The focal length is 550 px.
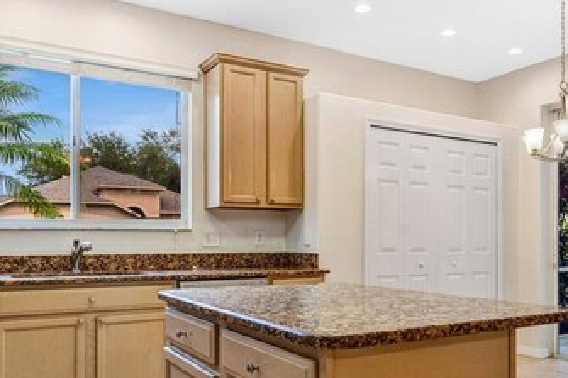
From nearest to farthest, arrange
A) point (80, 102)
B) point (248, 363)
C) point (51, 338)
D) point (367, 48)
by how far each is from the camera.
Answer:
point (248, 363) < point (51, 338) < point (80, 102) < point (367, 48)

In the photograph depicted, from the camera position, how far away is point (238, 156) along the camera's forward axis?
4276mm

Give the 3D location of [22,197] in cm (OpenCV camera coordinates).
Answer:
(-178, 7, 391)

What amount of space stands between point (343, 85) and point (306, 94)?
17.4 inches

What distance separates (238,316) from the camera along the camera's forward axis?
5.37 feet

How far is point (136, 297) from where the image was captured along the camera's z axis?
3.45 metres

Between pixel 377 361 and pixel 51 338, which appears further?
pixel 51 338

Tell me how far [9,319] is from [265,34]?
9.76ft

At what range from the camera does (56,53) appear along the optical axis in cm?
401

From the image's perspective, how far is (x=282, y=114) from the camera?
4492 mm

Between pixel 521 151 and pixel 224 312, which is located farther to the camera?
pixel 521 151

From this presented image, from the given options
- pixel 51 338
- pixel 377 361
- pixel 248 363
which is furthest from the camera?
pixel 51 338

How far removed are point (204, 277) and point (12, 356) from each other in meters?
1.18

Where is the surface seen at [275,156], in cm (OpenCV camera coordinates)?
(-6, -25, 444)

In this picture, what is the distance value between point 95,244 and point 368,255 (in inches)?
82.4

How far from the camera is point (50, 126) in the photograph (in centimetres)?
406

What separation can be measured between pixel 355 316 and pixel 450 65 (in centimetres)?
450

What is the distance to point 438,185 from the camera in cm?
493

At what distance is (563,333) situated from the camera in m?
5.22

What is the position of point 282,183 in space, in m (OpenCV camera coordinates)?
(0.00, -0.03, 4.45)

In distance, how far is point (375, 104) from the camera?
466 centimetres

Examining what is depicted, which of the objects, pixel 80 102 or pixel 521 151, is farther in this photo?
pixel 521 151

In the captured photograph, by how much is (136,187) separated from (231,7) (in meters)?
1.53
